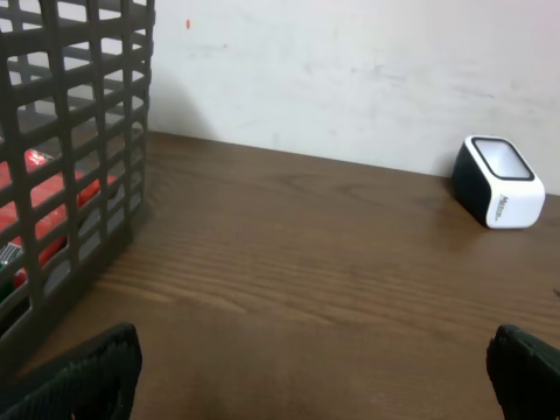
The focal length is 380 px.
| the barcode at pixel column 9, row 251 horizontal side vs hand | Left. |
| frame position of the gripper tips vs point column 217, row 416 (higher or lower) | Higher. |
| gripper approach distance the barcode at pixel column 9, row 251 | 104 millimetres. |
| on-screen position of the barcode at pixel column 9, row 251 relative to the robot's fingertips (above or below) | Above. |
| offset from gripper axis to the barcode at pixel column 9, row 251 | Left 166 millimetres / down 39 millimetres. |
